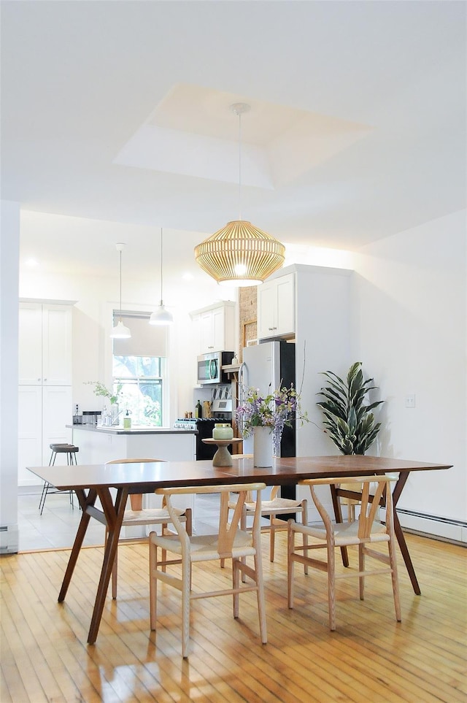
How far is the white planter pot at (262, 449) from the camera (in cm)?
380.5
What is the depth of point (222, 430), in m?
3.811
